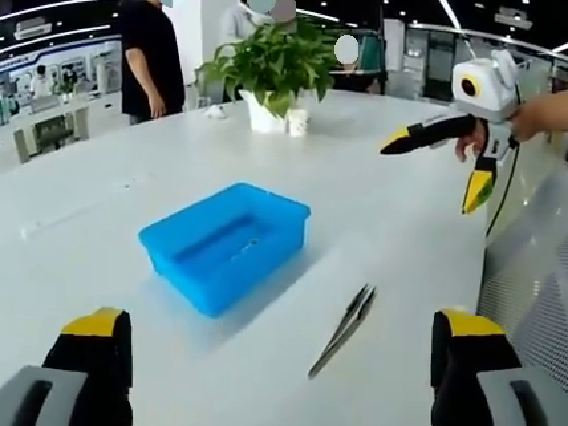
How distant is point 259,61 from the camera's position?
0.621 m

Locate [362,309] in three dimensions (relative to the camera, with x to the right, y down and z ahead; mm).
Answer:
(77, 96, 258)

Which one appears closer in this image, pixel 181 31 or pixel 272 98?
pixel 272 98

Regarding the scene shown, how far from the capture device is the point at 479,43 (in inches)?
137.58

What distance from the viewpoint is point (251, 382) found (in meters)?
0.194

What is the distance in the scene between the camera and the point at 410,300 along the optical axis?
0.262 m

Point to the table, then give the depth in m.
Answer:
[49, 256], 0.298 m

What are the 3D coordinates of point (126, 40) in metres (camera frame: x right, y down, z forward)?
(-0.754, -0.806, 0.994)

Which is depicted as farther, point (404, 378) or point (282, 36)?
point (282, 36)

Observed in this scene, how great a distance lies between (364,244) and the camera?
347 millimetres

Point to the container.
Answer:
(198, 275)

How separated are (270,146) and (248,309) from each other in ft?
1.638

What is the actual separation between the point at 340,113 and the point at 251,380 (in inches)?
41.21

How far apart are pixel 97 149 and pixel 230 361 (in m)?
0.825

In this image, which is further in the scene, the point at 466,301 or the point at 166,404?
the point at 466,301

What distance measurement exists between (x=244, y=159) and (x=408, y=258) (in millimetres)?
415

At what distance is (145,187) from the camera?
49.0 cm

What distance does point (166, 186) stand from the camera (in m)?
0.494

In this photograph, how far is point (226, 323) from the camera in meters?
0.246
